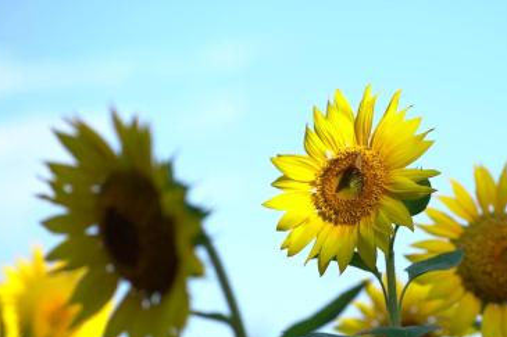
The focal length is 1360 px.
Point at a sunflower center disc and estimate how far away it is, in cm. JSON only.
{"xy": [138, 232], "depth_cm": 99.5}
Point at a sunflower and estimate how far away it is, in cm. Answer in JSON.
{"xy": [124, 232], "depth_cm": 101.7}
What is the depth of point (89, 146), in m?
1.01
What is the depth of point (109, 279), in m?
1.05
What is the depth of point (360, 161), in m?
1.11
